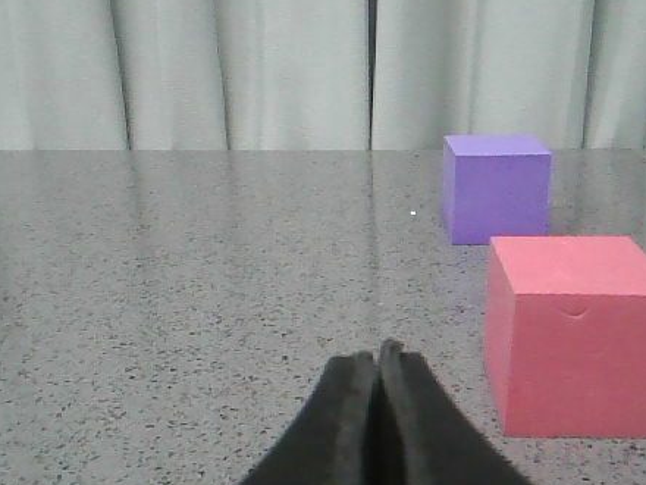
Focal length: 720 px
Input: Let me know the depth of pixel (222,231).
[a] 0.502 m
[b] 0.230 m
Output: a
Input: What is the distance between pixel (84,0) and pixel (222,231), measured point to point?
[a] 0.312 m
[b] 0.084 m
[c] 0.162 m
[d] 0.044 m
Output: a
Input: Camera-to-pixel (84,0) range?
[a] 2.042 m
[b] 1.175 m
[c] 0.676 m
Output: c
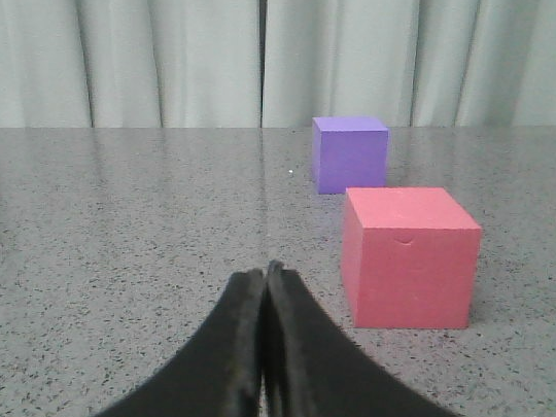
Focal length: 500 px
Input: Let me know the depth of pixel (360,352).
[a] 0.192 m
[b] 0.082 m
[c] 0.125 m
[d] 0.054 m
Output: b
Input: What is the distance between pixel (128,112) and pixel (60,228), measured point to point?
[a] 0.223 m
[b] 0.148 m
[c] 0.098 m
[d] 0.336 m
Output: d
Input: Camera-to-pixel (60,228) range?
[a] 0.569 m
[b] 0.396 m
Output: b
